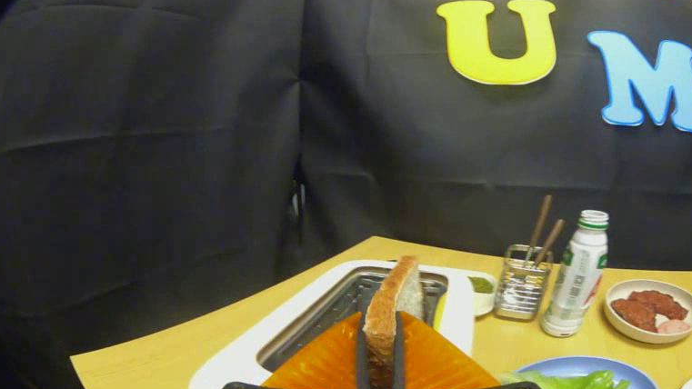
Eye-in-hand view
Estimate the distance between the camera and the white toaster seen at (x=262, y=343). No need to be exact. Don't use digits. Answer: Fifteen centimetres.
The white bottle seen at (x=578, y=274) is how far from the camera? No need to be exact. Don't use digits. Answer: Twenty-seven centimetres.
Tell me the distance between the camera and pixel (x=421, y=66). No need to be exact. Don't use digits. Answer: Sixty-nine centimetres.
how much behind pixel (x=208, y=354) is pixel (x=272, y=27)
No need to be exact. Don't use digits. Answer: Forty-five centimetres.
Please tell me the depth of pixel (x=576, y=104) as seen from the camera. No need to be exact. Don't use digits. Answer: Fifty centimetres.
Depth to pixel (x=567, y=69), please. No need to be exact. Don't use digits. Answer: Fifty centimetres.
